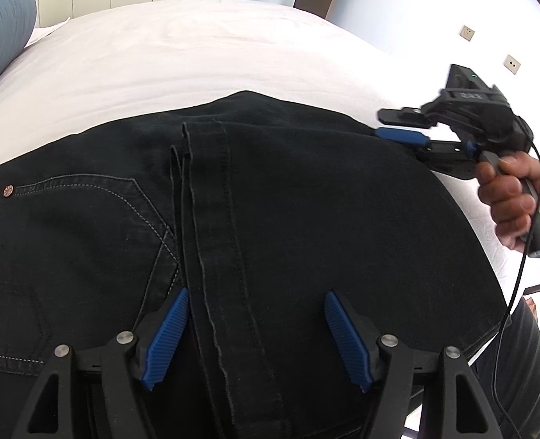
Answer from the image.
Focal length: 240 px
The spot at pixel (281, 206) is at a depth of 13 centimetres.
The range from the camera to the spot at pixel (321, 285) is 11 centimetres.
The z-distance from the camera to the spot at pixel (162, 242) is 11 centimetres.
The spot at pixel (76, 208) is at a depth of 10 centimetres.
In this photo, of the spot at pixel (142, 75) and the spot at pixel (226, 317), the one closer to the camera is the spot at pixel (226, 317).
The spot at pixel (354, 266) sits 12 centimetres from the camera.
